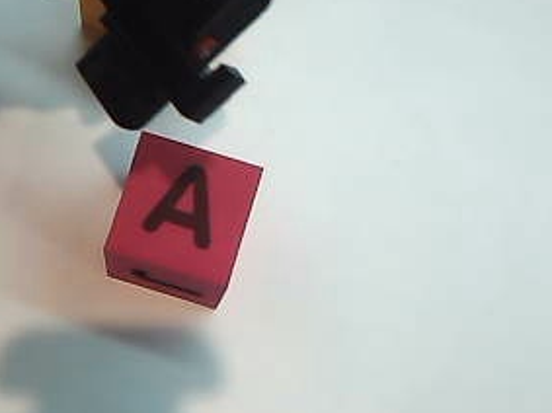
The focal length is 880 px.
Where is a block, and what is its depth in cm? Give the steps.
Location: (178, 226)
Endpoints: (119, 201), (240, 238)
Span in the image = √((240 - 119)² + (238 - 201)²) = 127 px
True span ≈ 4.9 cm
Depth = focal length · true span / span in the image = 880 · 4.9 / 127 = 34.0 cm
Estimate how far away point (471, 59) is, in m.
0.414
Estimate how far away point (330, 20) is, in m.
0.416
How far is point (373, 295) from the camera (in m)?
0.391
